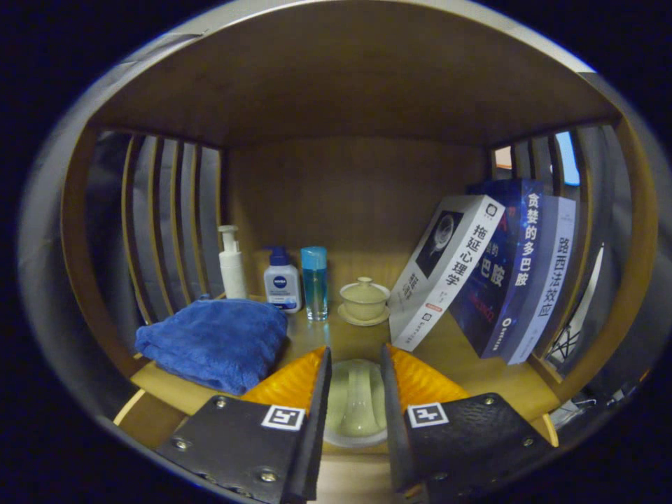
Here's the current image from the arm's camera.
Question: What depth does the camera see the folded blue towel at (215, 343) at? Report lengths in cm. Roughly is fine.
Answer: About 21 cm from the camera.

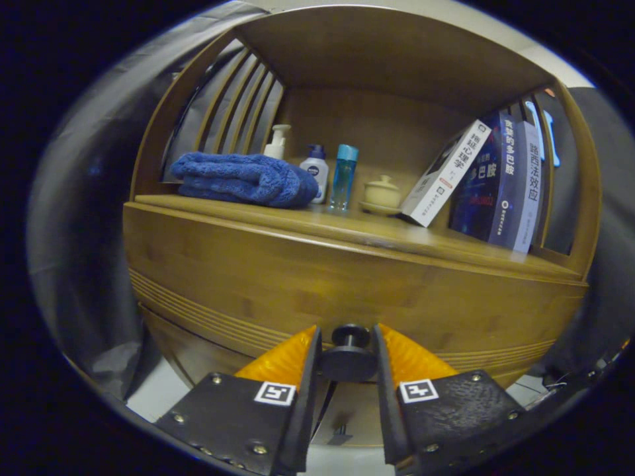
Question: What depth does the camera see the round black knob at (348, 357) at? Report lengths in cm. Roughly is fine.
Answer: About 10 cm from the camera.

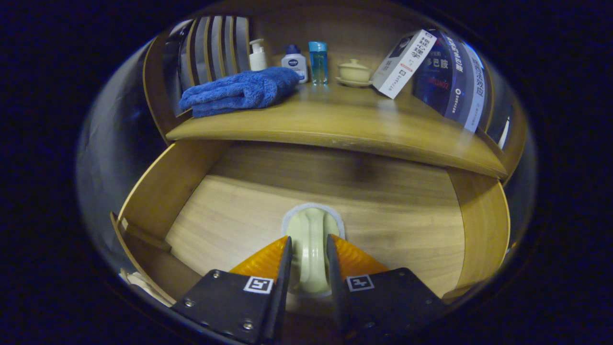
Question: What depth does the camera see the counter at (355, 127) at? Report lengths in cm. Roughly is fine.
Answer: About 13 cm from the camera.

